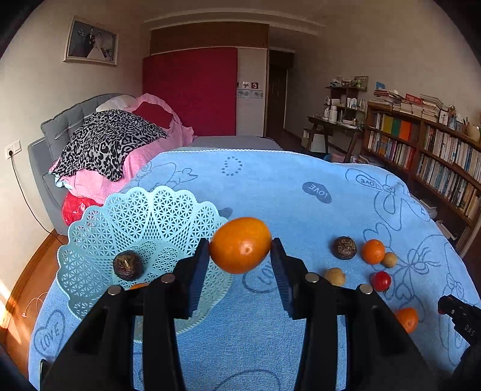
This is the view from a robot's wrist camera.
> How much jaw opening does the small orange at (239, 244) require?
about 4.2 cm
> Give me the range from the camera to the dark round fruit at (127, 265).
about 17.3 cm
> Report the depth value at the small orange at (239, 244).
about 11.2 cm
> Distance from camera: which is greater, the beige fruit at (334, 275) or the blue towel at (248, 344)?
the beige fruit
